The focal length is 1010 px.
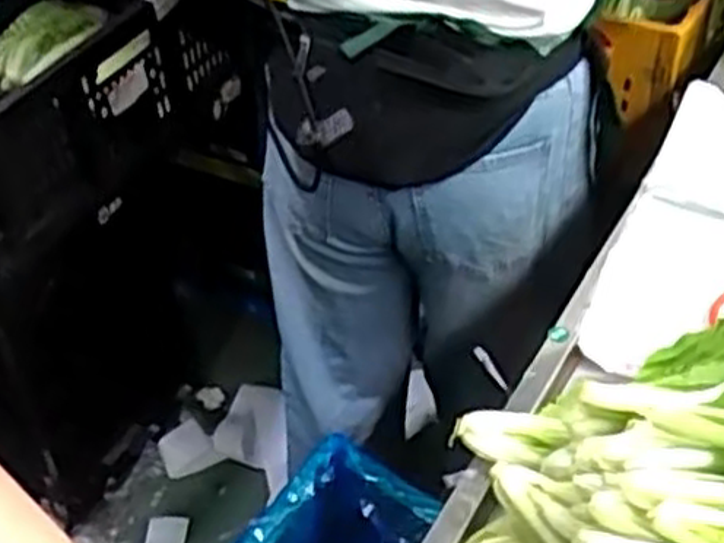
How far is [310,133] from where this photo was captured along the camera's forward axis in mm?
950

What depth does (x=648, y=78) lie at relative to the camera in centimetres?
118.8

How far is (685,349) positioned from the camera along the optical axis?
2.175ft

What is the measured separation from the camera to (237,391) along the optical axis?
1784mm

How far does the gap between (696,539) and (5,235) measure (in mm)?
897

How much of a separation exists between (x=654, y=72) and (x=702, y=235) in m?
0.366

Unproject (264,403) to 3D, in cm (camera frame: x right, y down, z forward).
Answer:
(-17.2, 23.6, 176.5)

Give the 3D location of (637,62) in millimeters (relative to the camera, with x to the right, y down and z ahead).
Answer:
(305, -228, 1158)

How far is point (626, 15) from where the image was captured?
1.223 meters

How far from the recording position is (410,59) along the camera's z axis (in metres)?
0.904

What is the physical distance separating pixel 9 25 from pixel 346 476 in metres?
0.907

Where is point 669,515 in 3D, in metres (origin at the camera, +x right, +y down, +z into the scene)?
(0.142, 0.113, 0.457)

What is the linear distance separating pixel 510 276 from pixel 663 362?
0.434 m

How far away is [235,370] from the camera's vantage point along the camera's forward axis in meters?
1.784

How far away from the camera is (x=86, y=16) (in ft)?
4.908

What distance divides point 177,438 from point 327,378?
50.4 cm

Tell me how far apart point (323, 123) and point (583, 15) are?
254 millimetres

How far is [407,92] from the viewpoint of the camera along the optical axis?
0.927 metres
